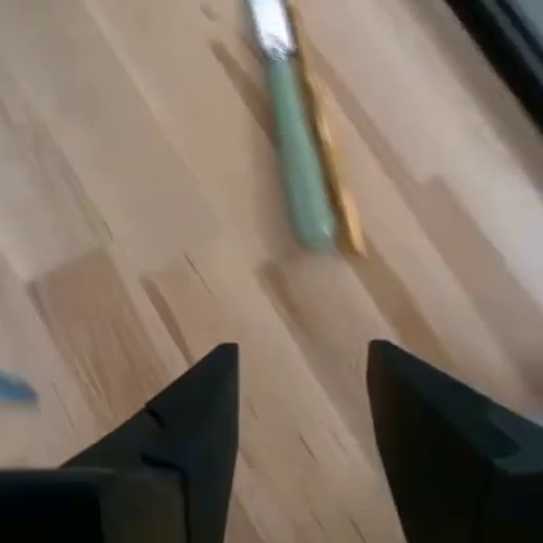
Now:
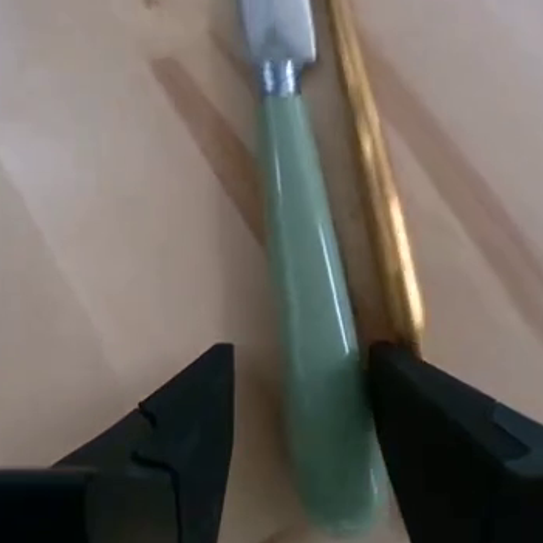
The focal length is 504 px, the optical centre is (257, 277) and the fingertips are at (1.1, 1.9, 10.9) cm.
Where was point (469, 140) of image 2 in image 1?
[361, 95]
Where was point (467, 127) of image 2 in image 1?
[360, 89]
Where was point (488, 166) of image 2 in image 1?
[370, 109]
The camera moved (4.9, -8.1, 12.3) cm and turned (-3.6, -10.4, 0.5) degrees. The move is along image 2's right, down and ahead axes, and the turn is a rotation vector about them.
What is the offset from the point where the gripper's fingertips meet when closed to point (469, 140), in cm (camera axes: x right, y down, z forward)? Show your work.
Match in image 1: (361, 95)
Lens distortion: small
Corrected for the turn = (361, 95) rotated by (3.6, 10.4, -0.5) degrees = (464, 45)
Parallax in y = 45 - 140 = -95 px
Pixels from centre = 45 - 277 = -232 px
Depth = (focal length * move down - pixels from centre * move ahead) / parallax = (504 * (-8.1) - (-232) * 12.3) / (-95) = (-4082.4 - (-2853.6)) / (-95) = -1228.8 / (-95) = 12.9 cm
Right of the camera = (x - centre x) * depth / focal length = (469 - 257) * 12.9 / 504 = 5.4 cm
Down from the camera = (y - centre y) * depth / focal length = (140 - 277) * 12.9 / 504 = -3.5 cm
From the fingertips = (right, down, depth) - fingertips = (5.4, -3.5, 12.9) - (1.1, 1.9, 10.9) = (4.3, -5.4, 2.0) cm
Is that point where the fingertips would close? no
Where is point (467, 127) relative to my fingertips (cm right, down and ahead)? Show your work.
Match in image 1: (360, 89)
Lens distortion: small
Corrected for the turn = (360, 89) rotated by (3.6, 10.4, -0.5) degrees = (462, 39)
Parallax in y = 39 - 127 = -88 px
Pixels from centre = 39 - 277 = -238 px
Depth = (focal length * move down - pixels from centre * move ahead) / parallax = (504 * (-8.1) - (-238) * 12.3) / (-88) = (-4082.4 - (-2927.4)) / (-88) = -1155 / (-88) = 13.1 cm
Right of the camera = (x - centre x) * depth / focal length = (467 - 257) * 13.1 / 504 = 5.5 cm
Down from the camera = (y - centre y) * depth / focal length = (127 - 277) * 13.1 / 504 = -3.9 cm
From the fingertips = (right, down, depth) - fingertips = (5.5, -3.9, 13.1) - (1.1, 1.9, 10.9) = (4.4, -5.8, 2.2) cm
Is that point where the fingertips would close? no
